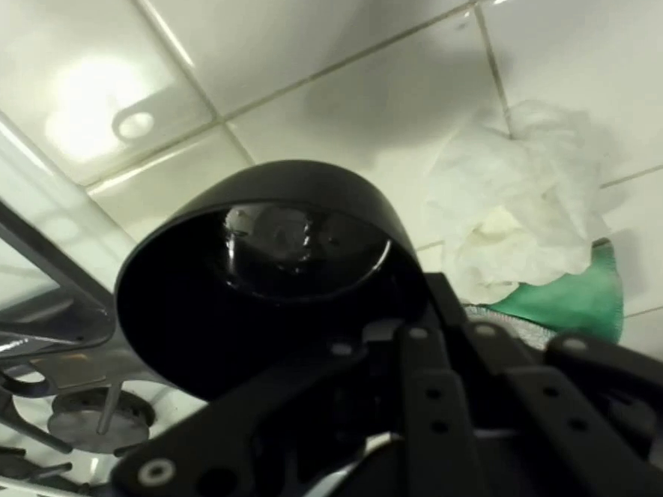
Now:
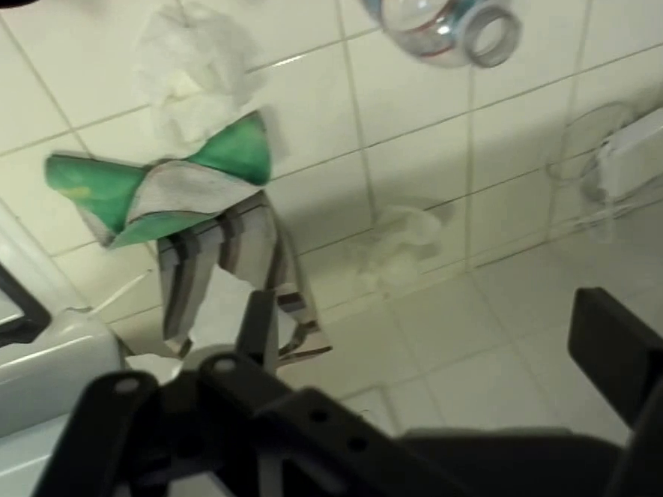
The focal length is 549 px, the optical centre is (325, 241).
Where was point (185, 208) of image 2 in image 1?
hidden
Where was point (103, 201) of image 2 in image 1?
hidden
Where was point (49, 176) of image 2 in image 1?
hidden
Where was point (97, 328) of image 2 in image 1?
hidden
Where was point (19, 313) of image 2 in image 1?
hidden
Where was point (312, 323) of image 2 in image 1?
out of view
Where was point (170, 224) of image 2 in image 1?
hidden
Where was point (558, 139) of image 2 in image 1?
out of view
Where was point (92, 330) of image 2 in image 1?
hidden
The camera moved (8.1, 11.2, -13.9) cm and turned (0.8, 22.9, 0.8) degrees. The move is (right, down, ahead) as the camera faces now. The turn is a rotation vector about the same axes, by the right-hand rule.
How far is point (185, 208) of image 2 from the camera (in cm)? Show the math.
Match in image 1: hidden, so can't triangulate
Depth by eye ≈ 47.6 cm
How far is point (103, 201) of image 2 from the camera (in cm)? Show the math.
Match in image 1: hidden, so can't triangulate
Depth by eye ≈ 46.6 cm
